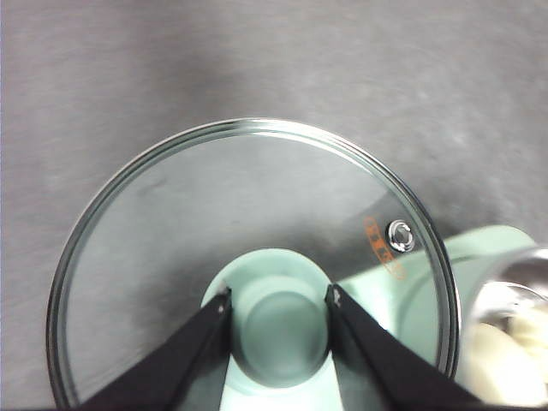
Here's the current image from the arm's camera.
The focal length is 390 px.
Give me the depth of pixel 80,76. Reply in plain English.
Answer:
From the lens, pixel 80,76 is about 0.379 m away.
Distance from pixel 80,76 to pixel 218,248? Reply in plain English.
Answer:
A string stretched from pixel 218,248 to pixel 80,76 would measure 0.218 m.
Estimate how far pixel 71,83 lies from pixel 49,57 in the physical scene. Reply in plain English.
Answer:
The Euclidean distance from pixel 49,57 to pixel 71,83 measures 0.035 m.
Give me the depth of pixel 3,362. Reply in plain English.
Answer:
Pixel 3,362 has a depth from the camera of 0.317 m.
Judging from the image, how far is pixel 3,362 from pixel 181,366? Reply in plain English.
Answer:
Measured in 3D, the distance from pixel 3,362 to pixel 181,366 is 0.330 m.
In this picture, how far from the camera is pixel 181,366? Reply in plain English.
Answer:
The camera sees pixel 181,366 at a depth of 0.079 m.
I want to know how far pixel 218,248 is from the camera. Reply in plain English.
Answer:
In this image, the depth of pixel 218,248 is roughly 0.343 m.
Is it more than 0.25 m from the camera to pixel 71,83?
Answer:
yes
